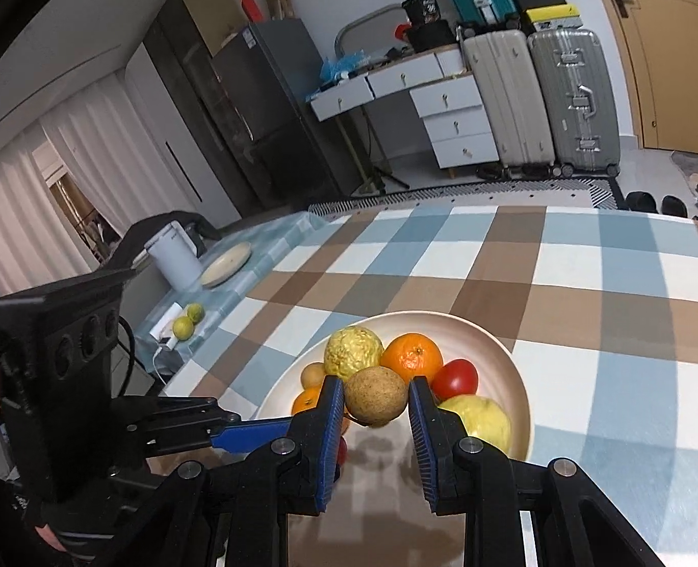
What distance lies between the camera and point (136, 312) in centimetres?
107.5

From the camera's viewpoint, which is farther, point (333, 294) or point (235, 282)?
point (235, 282)

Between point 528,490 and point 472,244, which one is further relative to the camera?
point 472,244

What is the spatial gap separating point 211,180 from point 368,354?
3.123 metres

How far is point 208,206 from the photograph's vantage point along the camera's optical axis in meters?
3.097

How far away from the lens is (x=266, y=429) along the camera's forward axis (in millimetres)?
159

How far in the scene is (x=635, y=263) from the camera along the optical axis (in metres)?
0.195

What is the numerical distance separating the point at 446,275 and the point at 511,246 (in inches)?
3.08

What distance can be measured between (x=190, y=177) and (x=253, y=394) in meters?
3.318

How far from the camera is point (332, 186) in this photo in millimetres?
2058

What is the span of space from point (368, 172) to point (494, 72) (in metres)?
1.200

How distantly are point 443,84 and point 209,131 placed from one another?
2.017m

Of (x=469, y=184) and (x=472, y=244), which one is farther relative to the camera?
(x=469, y=184)

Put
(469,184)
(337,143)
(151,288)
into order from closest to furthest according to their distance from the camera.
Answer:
1. (151,288)
2. (469,184)
3. (337,143)

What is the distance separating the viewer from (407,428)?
0.624ft

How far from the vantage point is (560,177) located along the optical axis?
1220mm

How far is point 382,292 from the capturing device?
33.0cm

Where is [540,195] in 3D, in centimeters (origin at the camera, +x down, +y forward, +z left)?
(-41.8, 117.8, -84.4)

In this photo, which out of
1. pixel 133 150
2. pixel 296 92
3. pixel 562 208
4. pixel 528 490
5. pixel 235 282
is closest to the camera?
pixel 528 490

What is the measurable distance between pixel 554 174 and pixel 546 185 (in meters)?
0.117

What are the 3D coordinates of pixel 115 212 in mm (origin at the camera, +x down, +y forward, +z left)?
(-796, 2557, 2465)

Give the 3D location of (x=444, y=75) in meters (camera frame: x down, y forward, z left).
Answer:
(-1.052, 1.255, -0.443)

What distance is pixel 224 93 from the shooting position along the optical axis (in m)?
1.916
